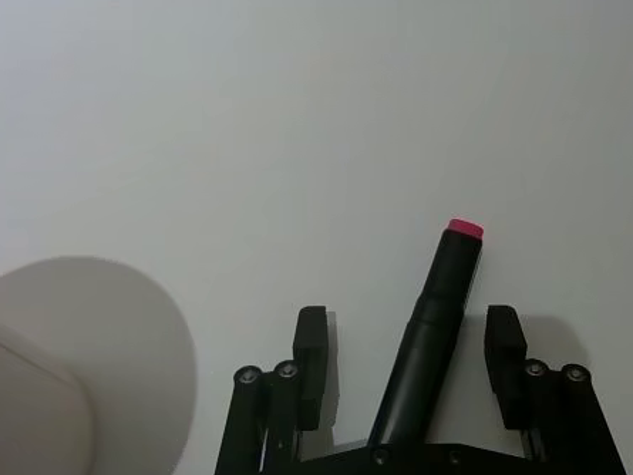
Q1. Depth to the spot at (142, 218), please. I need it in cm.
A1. approx. 19.4 centimetres

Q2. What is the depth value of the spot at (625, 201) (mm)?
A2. approx. 180 millimetres

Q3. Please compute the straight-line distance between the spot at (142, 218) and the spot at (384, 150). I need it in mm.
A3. approx. 86 millimetres

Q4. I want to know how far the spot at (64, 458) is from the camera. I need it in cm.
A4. approx. 15.6 centimetres

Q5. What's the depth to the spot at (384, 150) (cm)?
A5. approx. 19.5 centimetres

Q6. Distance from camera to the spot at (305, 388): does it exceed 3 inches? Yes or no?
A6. yes

